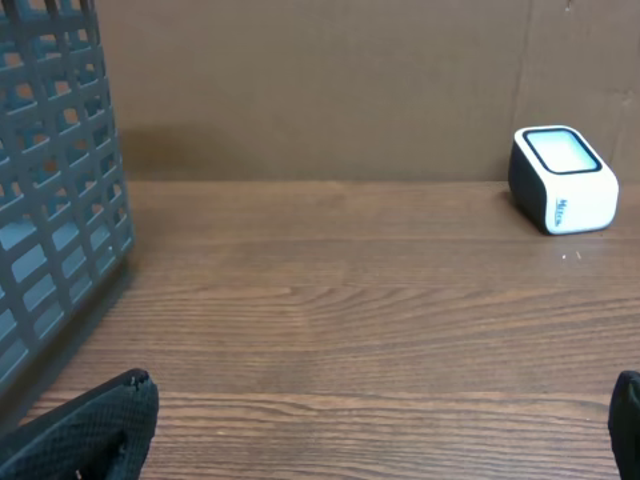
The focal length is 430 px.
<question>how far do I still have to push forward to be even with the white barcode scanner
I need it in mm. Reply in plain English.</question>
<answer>369 mm or so.</answer>
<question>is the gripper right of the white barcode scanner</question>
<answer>no</answer>
